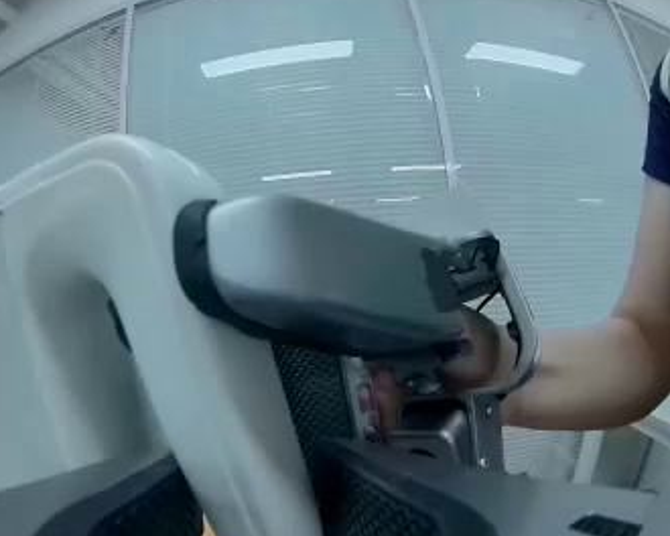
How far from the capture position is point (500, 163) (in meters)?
0.943

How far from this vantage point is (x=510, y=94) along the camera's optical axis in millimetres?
952

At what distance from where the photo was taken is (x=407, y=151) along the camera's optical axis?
0.927 m

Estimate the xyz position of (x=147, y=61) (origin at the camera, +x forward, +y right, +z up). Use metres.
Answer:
(0.878, -0.636, 0.788)

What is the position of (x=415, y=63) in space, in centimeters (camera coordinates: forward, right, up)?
(93.3, 28.6, 65.7)

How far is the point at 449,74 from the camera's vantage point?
3.083 feet

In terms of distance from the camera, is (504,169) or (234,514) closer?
(234,514)

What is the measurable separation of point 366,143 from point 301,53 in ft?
1.237

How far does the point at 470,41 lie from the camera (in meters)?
0.951

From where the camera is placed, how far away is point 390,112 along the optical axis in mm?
925

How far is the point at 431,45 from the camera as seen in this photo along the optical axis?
939mm

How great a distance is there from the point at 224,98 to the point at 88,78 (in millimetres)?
665

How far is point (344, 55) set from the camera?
0.920 m

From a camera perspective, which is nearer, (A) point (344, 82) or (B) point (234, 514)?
(B) point (234, 514)

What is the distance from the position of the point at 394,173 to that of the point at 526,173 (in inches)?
17.27

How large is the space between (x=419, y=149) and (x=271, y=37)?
61.5 centimetres

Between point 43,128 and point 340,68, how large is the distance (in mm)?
1223

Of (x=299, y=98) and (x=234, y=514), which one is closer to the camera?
(x=234, y=514)

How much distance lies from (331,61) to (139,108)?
680mm

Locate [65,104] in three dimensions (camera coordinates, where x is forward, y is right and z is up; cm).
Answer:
(88.0, -105.6, 72.7)

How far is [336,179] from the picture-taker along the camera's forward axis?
91.6cm
